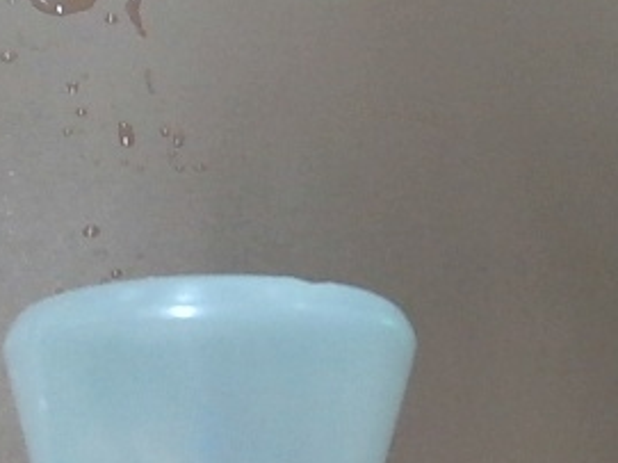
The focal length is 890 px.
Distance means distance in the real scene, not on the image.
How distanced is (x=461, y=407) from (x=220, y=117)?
0.173 m

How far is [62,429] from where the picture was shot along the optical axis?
0.130 m

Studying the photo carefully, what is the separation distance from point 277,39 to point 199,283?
1.082 feet

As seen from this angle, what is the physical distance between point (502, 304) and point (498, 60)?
0.447ft

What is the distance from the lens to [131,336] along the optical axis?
12.8 centimetres

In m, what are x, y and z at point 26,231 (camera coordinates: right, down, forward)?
(-0.122, 0.000, 0.378)

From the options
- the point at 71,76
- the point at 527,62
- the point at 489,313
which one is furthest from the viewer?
the point at 527,62

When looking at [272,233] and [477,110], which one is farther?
[477,110]

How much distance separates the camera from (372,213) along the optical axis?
40.1 centimetres

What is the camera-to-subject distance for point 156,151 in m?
0.405

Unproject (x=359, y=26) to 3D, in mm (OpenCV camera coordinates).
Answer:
(25, -104, 454)

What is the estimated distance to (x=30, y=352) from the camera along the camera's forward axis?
0.447 feet

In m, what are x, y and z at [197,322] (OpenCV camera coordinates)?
(-0.016, 0.013, 0.127)

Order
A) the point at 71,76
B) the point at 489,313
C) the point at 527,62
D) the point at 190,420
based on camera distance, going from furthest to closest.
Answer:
the point at 527,62 → the point at 71,76 → the point at 489,313 → the point at 190,420

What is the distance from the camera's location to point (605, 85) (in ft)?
1.479

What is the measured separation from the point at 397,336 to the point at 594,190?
0.304 meters

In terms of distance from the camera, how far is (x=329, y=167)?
1.347 feet

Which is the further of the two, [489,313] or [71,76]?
[71,76]

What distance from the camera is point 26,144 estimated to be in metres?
0.399

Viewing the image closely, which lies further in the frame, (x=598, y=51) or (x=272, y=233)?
(x=598, y=51)

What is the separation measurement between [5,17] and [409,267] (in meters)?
0.233

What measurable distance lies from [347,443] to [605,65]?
37.6cm

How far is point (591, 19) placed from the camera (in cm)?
47.2
